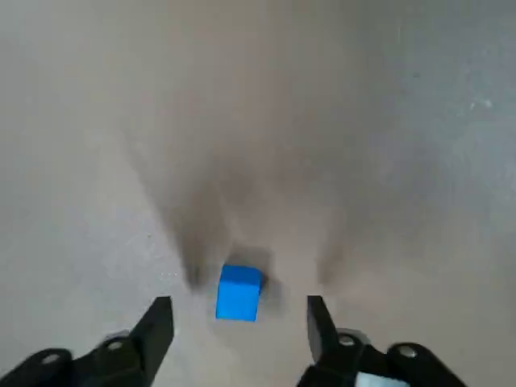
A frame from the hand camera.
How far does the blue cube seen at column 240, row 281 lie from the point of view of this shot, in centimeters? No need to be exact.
15 centimeters

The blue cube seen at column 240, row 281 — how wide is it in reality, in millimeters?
20 millimeters

